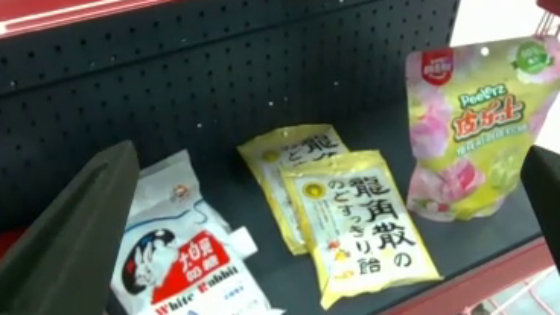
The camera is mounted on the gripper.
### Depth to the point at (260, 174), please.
62.1 cm

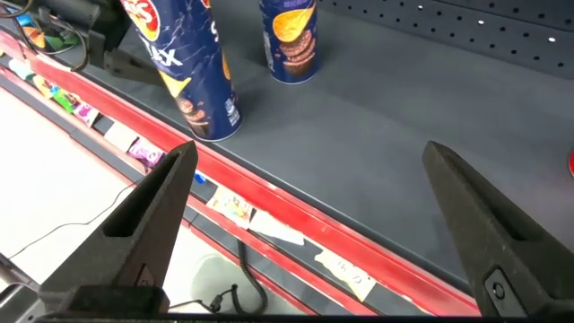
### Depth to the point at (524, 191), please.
28.2 cm

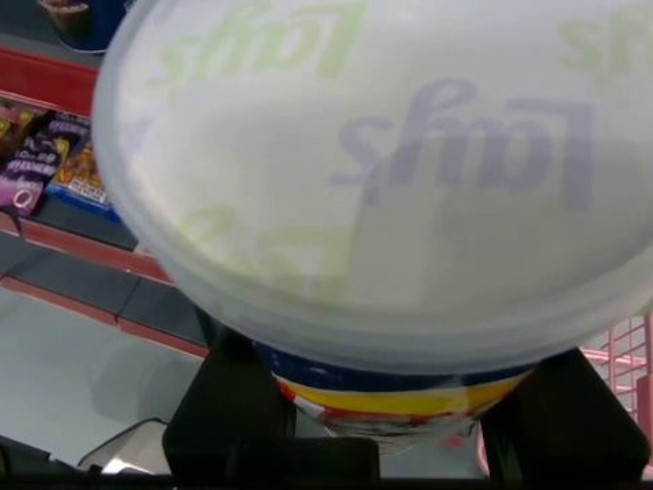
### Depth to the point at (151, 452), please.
90.1 cm

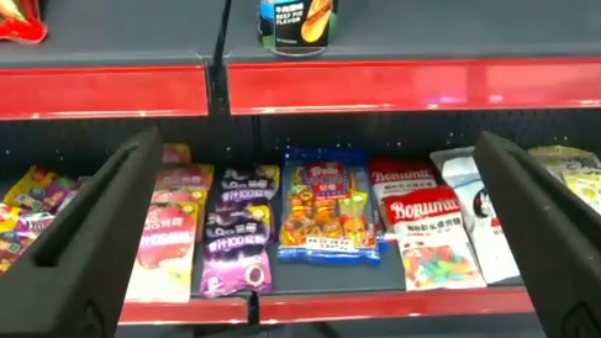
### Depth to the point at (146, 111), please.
32.7 cm

